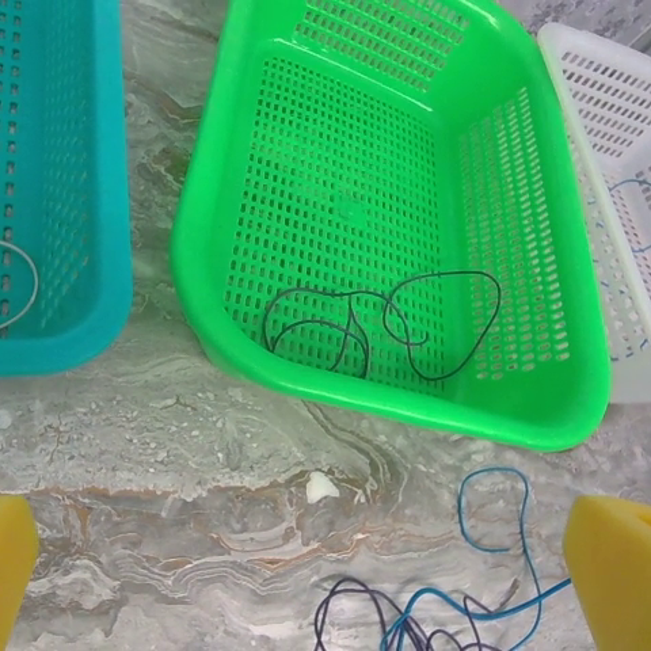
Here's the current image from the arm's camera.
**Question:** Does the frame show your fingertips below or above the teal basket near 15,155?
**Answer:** Below.

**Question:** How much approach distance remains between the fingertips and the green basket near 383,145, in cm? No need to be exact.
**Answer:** About 41 cm.

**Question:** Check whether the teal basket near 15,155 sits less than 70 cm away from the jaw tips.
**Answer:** Yes.

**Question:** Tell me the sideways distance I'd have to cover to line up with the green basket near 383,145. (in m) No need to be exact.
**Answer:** 0.07 m right.

